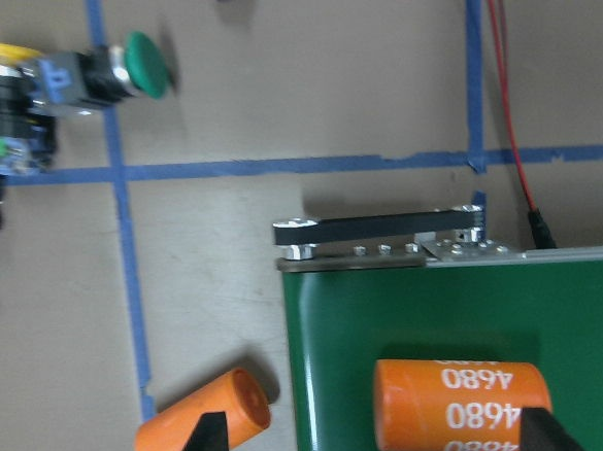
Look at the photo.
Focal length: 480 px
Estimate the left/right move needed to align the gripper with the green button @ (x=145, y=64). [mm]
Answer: 121 millimeters to the left.
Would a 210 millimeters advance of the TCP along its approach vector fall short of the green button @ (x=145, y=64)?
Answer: No.
